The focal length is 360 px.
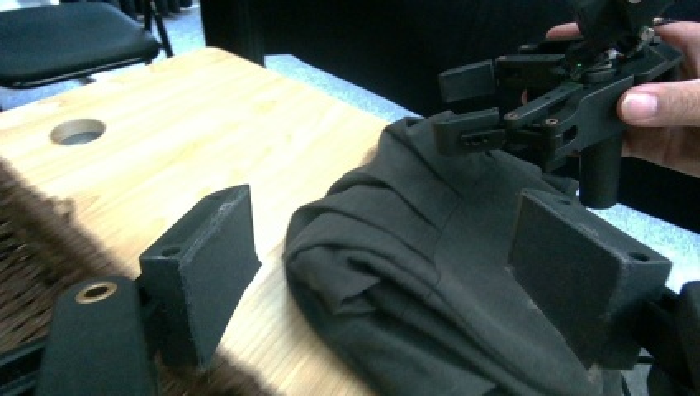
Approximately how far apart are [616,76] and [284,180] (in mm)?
270

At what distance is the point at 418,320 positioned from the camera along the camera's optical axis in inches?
8.32

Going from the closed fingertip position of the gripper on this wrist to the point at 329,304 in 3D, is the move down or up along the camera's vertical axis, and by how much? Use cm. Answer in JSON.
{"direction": "down", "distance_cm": 5.6}

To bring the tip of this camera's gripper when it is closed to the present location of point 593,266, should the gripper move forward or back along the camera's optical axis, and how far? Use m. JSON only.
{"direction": "back", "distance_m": 0.042}

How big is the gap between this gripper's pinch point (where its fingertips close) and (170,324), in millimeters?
65

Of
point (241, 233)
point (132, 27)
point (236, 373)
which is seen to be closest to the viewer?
point (241, 233)

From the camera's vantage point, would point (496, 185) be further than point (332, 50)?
No

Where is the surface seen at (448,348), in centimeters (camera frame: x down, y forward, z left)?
(8.8, 20.9, -5.7)

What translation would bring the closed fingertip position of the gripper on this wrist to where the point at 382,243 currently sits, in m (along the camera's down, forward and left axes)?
(0.021, 0.118, -0.011)

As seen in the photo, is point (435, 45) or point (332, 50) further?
point (332, 50)

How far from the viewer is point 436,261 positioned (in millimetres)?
258

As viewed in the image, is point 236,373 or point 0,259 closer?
point 236,373

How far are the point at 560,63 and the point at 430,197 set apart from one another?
0.135 m

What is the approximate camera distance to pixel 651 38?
0.189 meters

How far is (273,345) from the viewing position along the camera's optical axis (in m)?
0.239

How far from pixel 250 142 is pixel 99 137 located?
152 mm

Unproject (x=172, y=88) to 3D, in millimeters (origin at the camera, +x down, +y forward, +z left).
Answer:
(-141, 455, 227)

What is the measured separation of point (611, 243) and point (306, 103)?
1.412ft

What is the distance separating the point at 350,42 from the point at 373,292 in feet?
4.158

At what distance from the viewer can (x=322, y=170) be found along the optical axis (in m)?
0.374

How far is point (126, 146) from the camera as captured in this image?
0.365 meters

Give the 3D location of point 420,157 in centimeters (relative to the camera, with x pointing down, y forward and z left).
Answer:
(-3.8, 33.6, -6.5)

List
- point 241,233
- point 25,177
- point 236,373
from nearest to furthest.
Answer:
1. point 241,233
2. point 236,373
3. point 25,177

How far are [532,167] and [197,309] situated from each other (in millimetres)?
347

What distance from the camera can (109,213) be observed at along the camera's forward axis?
0.300 metres

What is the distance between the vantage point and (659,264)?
0.064 m

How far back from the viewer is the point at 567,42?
250 mm
